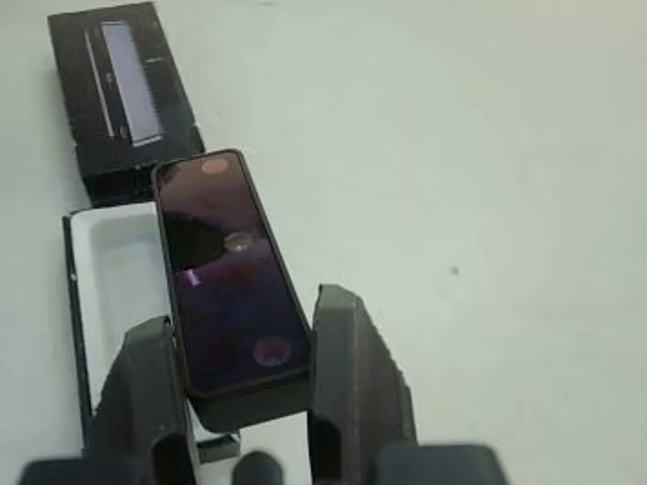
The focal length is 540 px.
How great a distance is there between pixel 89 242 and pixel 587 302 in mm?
207

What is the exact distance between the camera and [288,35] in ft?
1.077

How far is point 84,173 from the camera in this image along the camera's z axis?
8.55 inches

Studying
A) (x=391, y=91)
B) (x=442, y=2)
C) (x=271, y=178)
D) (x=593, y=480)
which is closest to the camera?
(x=593, y=480)

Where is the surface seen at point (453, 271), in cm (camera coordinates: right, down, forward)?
(5.6, 1.3, 24.1)

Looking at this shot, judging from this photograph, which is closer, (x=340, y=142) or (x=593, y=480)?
(x=593, y=480)

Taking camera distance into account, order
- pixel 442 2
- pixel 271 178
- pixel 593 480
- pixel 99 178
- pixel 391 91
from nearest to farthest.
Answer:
pixel 593 480 → pixel 99 178 → pixel 271 178 → pixel 391 91 → pixel 442 2

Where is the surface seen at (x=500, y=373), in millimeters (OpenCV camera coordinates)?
(70, 52, 214)

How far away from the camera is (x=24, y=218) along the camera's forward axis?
0.228m

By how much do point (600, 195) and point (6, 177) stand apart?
0.280m

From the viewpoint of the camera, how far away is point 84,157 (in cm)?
22.3

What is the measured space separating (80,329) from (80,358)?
11 mm

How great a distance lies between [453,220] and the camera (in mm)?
259

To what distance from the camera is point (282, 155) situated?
0.270 meters

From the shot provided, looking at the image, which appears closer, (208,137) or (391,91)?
(208,137)

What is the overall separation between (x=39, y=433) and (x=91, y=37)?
19.0cm

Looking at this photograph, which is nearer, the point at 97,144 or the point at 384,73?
the point at 97,144

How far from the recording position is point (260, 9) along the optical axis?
33.9 centimetres

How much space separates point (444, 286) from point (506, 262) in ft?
0.106

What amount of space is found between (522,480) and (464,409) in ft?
0.102

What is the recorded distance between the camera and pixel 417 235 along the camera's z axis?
251 millimetres

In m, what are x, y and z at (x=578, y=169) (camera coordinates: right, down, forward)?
(0.125, -0.034, 0.290)

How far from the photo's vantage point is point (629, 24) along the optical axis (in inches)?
14.79
